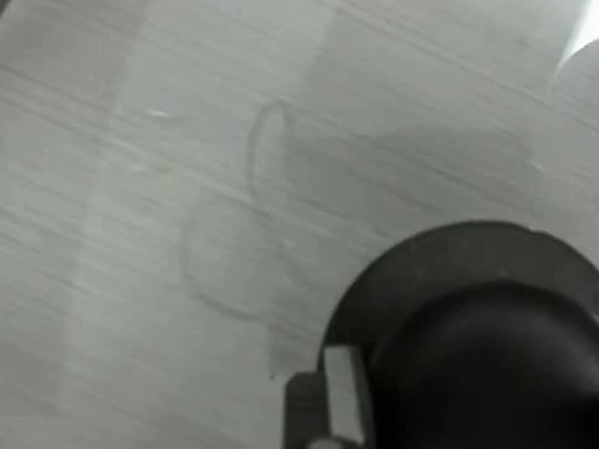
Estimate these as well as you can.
How far does point (210, 28) sit from the lid at (421, 144)?
A) 788 mm
B) 74 mm
C) 163 mm
D) 359 mm
B)
How far does point (286, 7) sit from point (96, 182)?
A) 80 mm
B) 140 mm
A)
How far does point (447, 120) sit from point (231, 269)?
A) 41 mm
B) 82 mm
C) 58 mm
D) 29 mm
B)
How far does point (414, 445) sit from point (162, 361)?
A) 146 mm
B) 305 mm
C) 638 mm
D) 70 mm
A)
Please report the distance between the lens and the lid at (421, 144).
A) 286 mm
B) 614 mm
A)
What is the depth value of point (231, 269)?
A) 284 mm
B) 555 mm
A)
Distance of point (210, 28) from the lens?
A) 28 mm
B) 61 mm
C) 132 mm
D) 284 mm
D)
Is point (414, 445) or point (447, 120) the nearer one?
A) point (447, 120)
B) point (414, 445)
B)
